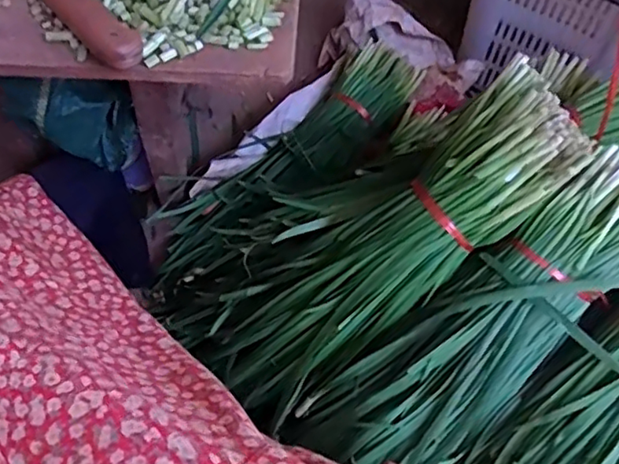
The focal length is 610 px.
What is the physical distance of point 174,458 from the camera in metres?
0.286

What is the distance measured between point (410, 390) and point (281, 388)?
0.421ft

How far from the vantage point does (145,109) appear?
64.2cm

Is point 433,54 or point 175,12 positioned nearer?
point 175,12

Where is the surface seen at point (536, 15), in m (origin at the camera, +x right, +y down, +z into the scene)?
(0.286, -0.273, 0.790)

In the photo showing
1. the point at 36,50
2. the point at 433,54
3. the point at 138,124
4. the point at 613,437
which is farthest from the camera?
the point at 433,54

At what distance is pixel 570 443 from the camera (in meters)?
0.516

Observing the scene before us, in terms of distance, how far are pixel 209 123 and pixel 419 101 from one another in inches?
11.99

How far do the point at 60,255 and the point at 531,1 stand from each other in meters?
0.635

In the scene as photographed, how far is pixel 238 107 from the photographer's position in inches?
36.28

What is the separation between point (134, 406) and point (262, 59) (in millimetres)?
274

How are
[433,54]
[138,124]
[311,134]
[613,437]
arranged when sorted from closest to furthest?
[613,437]
[138,124]
[311,134]
[433,54]

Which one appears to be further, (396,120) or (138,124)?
(396,120)

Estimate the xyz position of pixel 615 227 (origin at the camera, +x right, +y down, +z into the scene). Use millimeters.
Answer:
(252, -4, 521)

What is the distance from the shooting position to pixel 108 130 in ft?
2.175

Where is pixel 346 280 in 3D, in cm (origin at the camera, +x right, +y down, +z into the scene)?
(3.3, 4.4, 56.0)

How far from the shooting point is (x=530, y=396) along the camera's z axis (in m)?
0.547

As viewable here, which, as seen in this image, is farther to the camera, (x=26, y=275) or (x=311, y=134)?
(x=311, y=134)

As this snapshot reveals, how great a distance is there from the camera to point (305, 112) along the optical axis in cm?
83.8

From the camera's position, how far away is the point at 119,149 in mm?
676

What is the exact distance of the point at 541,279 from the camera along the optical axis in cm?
52.6

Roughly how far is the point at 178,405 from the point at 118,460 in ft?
0.201

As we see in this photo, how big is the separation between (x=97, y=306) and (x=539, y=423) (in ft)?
1.255
